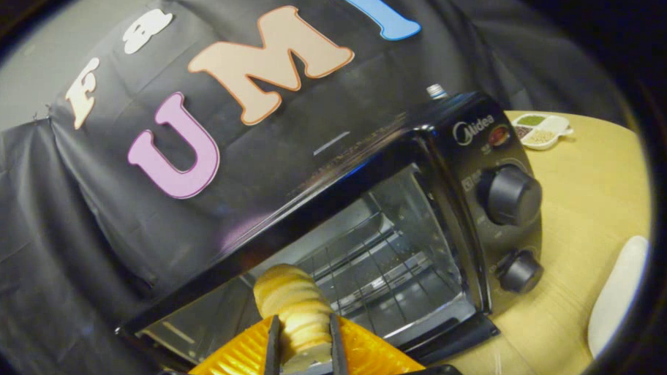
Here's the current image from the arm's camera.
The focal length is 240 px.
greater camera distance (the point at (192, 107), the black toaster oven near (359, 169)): point at (192, 107)
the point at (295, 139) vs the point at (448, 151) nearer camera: point at (448, 151)
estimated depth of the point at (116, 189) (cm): 58
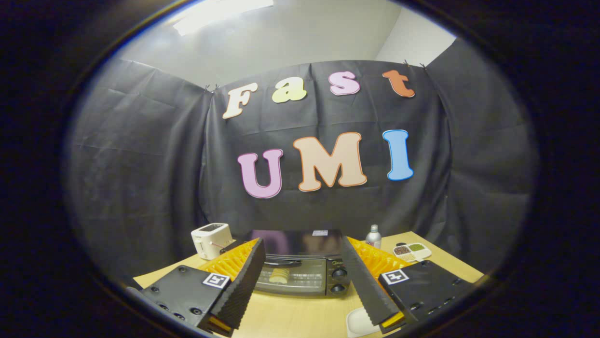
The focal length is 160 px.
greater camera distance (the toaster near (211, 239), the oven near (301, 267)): toaster
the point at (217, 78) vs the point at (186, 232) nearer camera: point at (186, 232)
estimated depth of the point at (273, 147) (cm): 89
